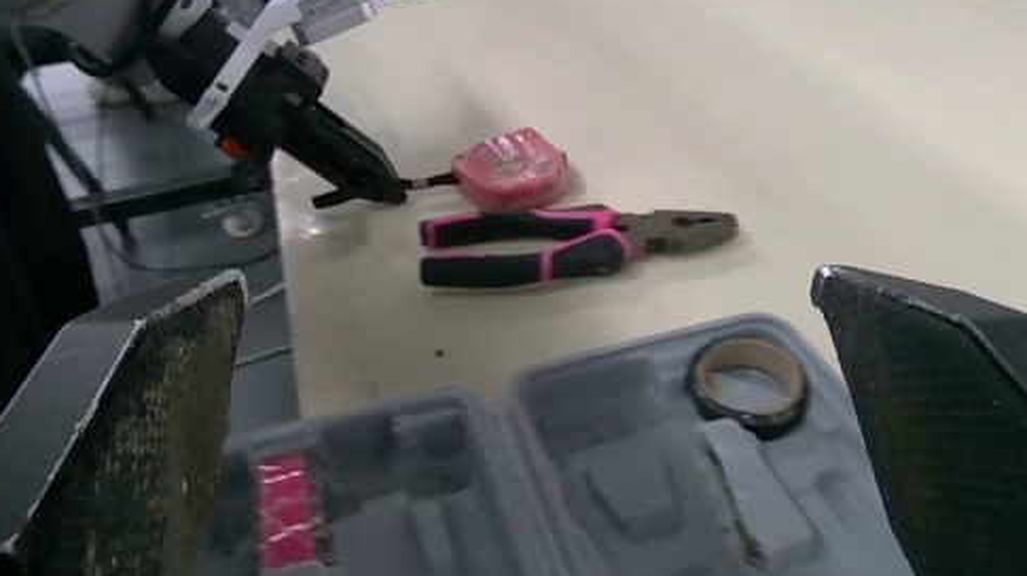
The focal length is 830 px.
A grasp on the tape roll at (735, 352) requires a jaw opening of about 0.04 m.
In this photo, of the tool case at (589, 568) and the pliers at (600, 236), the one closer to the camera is the tool case.
